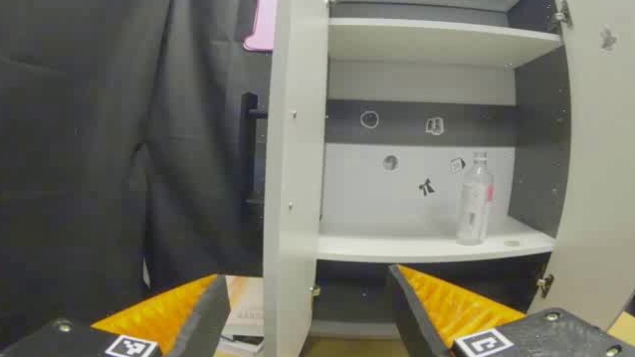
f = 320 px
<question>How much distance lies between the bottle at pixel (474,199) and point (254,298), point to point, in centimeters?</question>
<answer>59.9cm</answer>
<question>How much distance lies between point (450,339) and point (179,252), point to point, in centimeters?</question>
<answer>119.0cm</answer>
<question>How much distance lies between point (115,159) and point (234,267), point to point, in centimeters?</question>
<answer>61.5cm</answer>
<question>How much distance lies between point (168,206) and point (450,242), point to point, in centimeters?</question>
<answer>94.5cm</answer>
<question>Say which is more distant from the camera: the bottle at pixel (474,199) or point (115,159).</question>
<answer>point (115,159)</answer>
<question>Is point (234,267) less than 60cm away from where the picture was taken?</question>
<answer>no</answer>
